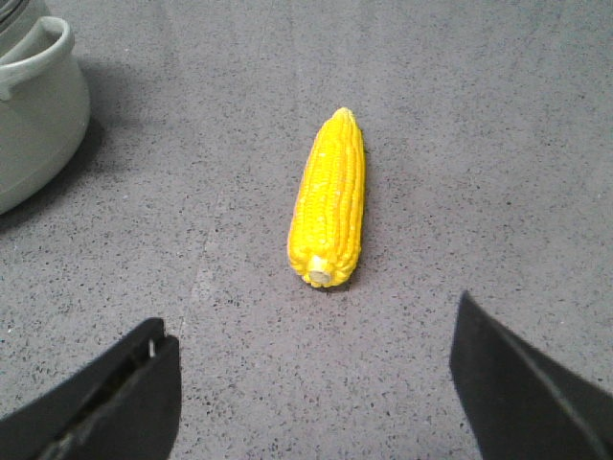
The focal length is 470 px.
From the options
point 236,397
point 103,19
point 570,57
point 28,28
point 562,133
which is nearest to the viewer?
point 236,397

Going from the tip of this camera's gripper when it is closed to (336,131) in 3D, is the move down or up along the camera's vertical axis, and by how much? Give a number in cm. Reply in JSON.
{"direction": "up", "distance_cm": 10.3}

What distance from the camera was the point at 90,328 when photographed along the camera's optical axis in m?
0.32

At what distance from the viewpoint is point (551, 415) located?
0.239 ft

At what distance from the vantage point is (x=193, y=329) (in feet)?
1.04

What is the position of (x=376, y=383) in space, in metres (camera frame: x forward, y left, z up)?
(0.291, -0.045, -0.101)

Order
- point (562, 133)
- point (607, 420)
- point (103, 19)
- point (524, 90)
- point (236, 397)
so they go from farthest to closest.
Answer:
point (103, 19) → point (524, 90) → point (562, 133) → point (236, 397) → point (607, 420)

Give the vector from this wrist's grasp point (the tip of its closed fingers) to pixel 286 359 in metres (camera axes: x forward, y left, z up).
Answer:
(0.186, 0.014, -0.058)

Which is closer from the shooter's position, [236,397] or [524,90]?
[236,397]

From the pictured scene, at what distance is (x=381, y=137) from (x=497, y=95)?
0.442 ft

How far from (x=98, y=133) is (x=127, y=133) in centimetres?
2.9

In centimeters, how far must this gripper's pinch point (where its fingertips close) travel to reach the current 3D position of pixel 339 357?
19.6

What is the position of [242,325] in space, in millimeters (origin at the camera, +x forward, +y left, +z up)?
(319, 41, -72)

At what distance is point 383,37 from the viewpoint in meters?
0.56

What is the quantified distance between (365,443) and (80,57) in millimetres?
504

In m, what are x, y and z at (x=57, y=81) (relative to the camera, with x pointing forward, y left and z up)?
(0.367, 0.189, 0.106)

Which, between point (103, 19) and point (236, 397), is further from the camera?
point (103, 19)

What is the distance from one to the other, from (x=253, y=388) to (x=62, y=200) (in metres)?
0.23

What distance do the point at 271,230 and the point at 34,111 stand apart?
0.639 ft

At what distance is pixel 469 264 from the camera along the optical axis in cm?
34.6

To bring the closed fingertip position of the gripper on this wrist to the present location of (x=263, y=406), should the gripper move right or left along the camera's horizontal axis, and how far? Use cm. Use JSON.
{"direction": "left", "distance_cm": 2.7}

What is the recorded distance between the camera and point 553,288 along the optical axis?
1.084ft

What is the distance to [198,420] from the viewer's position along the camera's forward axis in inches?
11.04

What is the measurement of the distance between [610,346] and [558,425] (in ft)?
0.94

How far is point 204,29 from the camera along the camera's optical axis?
57.9 centimetres

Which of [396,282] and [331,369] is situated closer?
[331,369]

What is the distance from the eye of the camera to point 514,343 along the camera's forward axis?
93 millimetres
